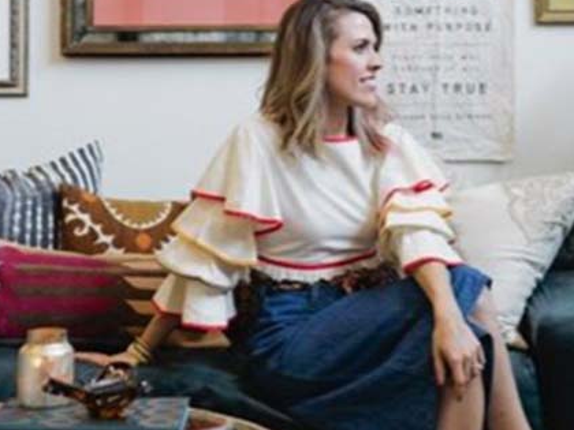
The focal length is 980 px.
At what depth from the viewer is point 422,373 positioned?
162 cm

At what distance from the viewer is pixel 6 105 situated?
8.77 ft

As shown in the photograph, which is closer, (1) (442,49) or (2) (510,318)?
(2) (510,318)

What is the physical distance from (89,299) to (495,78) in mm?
1234

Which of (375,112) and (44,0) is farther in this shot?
(44,0)

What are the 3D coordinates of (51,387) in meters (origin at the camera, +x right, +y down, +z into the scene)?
(-0.31, 0.23, 1.32)

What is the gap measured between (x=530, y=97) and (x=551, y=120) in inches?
3.3

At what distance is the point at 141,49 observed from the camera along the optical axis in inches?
103

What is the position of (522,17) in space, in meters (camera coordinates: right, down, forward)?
(0.63, -0.53, 2.60)

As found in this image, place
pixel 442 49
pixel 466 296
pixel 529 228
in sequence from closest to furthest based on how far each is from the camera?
pixel 466 296, pixel 529 228, pixel 442 49

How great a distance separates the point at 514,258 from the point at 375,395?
59cm

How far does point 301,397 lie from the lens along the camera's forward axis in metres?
1.76

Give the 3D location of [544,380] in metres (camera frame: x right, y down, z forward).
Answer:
(0.48, 0.31, 1.83)

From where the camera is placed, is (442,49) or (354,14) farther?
(442,49)

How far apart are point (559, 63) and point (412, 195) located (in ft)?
3.19

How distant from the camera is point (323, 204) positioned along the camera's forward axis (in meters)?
1.89

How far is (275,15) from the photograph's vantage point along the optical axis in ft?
8.60

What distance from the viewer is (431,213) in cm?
183

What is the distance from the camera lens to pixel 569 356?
1.80 meters

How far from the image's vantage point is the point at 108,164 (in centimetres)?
266

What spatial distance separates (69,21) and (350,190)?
3.66 feet

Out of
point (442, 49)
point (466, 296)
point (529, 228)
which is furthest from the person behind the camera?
point (442, 49)

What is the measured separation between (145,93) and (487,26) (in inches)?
36.7
